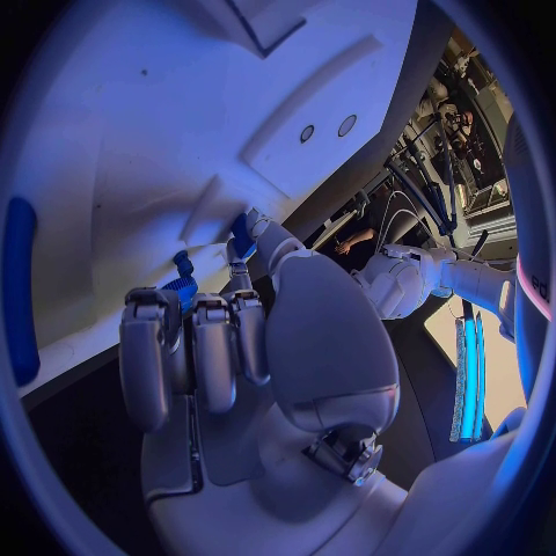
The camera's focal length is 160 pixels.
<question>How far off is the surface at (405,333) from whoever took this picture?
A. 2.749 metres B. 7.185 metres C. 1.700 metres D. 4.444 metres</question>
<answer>C. 1.700 metres</answer>
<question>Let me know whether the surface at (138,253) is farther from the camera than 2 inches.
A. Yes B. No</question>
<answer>A. Yes</answer>
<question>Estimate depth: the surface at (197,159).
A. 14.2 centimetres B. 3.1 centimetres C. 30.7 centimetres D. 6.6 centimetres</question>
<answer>D. 6.6 centimetres</answer>
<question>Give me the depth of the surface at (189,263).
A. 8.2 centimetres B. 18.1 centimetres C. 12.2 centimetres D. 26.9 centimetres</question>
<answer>C. 12.2 centimetres</answer>
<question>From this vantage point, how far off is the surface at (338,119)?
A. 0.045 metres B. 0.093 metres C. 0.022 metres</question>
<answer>B. 0.093 metres</answer>
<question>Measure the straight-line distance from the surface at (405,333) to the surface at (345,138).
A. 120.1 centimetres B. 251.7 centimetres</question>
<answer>B. 251.7 centimetres</answer>
